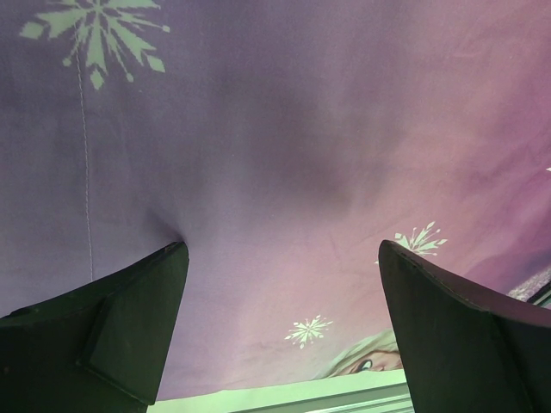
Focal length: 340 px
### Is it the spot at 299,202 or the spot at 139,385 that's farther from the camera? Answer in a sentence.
That would be the spot at 299,202.

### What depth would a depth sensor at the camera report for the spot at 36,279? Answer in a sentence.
The spot at 36,279 sits about 149 millimeters away.

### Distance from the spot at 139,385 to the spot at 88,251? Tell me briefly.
Roughly 71 millimeters.

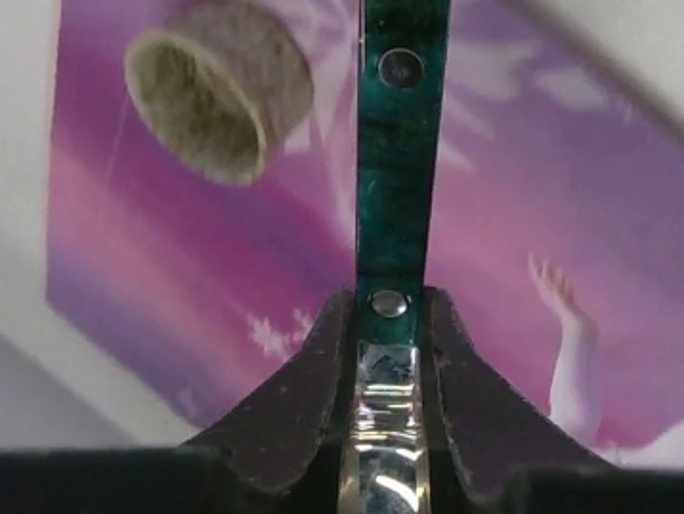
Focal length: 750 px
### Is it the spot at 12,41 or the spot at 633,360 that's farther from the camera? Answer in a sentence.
That would be the spot at 12,41.

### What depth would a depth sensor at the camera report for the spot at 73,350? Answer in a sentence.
The spot at 73,350 sits about 792 millimeters away.

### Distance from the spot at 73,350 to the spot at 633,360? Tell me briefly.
Roughly 621 millimeters.

